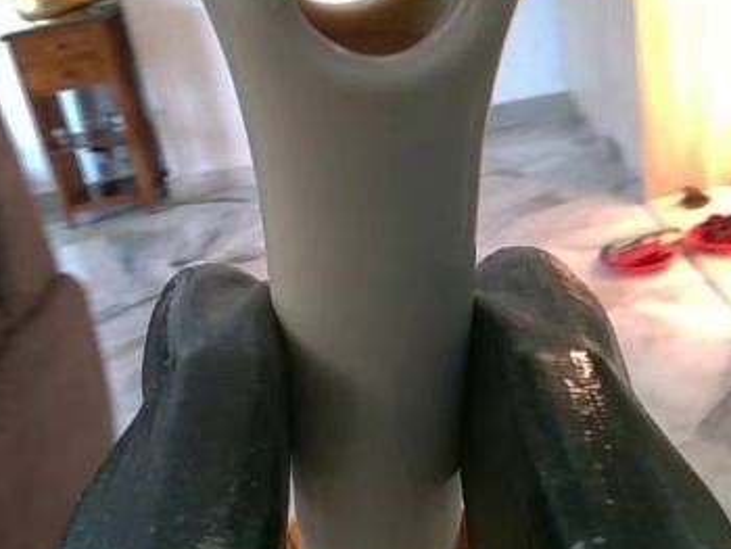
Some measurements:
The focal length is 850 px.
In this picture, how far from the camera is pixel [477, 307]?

3.5 inches.

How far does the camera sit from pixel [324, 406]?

3.4 inches.

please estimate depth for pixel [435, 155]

2.8 inches.

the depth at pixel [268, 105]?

2.7 inches.

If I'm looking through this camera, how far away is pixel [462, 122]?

2.8 inches.

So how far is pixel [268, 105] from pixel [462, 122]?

0.6 inches.

